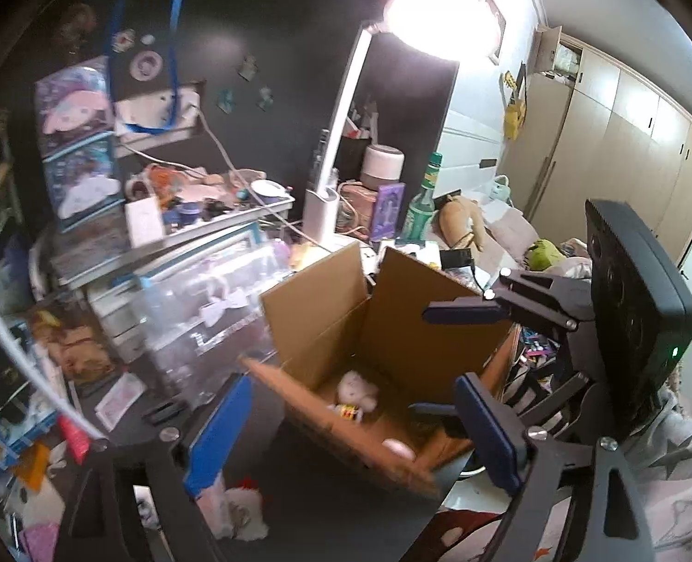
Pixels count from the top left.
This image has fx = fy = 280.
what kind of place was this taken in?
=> it looks like a cluttered desk in someone's bedroom.
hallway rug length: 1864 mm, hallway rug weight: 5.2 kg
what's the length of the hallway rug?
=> 1864 mm
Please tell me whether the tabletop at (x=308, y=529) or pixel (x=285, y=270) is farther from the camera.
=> It's pixel (x=285, y=270).
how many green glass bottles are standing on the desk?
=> one
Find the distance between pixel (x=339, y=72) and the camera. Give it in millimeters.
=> The camera is 514 millimetres from pixel (x=339, y=72).
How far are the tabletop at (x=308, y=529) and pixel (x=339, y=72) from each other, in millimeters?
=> About 789 millimetres, straight-line.
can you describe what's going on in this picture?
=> a gripper with dark blue fingers is reaching toward an open cardboard box with a few small items inside. around it is a messy desk with a bright lamp, a clear plastic container and lots of little things, and there are pale wardrobes in the background.
